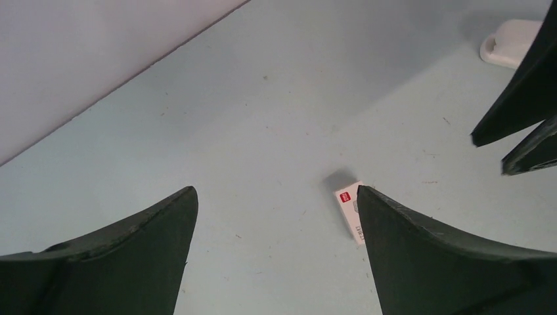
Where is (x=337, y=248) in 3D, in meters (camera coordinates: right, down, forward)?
(0.057, 0.089, 0.279)

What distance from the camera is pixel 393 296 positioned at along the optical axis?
103 mm

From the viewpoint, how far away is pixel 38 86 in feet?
0.809

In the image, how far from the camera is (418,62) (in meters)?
0.301

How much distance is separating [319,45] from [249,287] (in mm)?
263

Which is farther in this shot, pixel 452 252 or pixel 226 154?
pixel 226 154

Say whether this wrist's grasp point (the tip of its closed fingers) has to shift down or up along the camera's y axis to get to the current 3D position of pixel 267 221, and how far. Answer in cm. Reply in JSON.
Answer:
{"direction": "down", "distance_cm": 4.6}

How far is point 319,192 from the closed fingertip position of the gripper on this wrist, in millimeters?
145

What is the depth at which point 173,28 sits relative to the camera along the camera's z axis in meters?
0.288

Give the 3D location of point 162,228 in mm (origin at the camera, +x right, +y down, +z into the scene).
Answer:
(-44, 26, 104)

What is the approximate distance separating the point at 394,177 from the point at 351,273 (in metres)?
0.104

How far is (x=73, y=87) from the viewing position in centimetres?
27.2

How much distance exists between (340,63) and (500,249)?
0.884ft

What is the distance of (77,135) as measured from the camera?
30.5 centimetres

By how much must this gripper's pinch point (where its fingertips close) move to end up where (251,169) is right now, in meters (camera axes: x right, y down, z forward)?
(-0.028, -0.006, 0.143)

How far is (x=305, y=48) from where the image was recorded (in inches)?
12.14

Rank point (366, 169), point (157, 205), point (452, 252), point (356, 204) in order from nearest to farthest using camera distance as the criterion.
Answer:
point (452, 252) → point (157, 205) → point (356, 204) → point (366, 169)

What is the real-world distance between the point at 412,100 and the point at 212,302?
29.0cm

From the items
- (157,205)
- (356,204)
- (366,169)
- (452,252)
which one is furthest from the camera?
(366,169)

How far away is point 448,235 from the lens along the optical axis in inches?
3.18

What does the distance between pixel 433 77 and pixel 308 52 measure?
0.136 metres

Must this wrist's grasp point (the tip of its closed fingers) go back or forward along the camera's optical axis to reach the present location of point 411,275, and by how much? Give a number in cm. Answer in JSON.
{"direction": "back", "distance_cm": 6.0}

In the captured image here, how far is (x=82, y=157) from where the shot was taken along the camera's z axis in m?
0.301

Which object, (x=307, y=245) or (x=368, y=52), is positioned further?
(x=368, y=52)

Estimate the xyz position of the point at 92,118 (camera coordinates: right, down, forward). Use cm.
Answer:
(-20.5, -4.4, 30.6)

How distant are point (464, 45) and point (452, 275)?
1.046 ft

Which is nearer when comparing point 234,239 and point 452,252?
point 452,252
